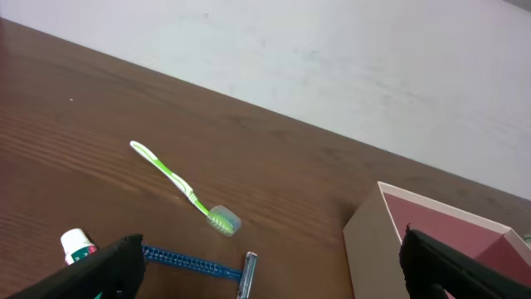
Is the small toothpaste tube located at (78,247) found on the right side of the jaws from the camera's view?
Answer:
No.
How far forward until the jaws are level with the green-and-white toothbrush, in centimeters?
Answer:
16.2
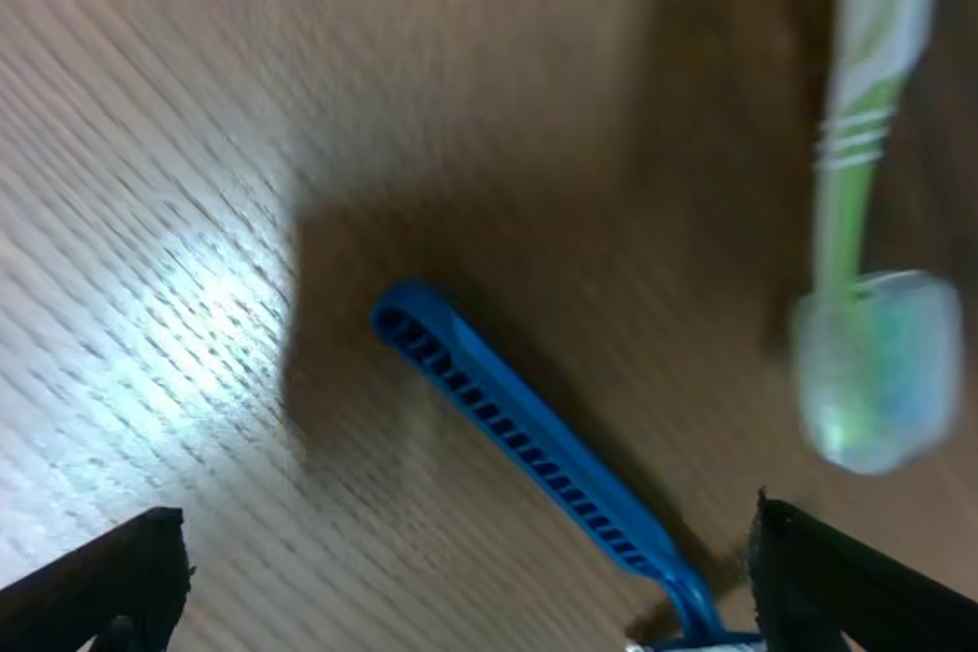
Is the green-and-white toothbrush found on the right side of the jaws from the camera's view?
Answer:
Yes.
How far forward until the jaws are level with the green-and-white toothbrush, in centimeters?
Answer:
2.9
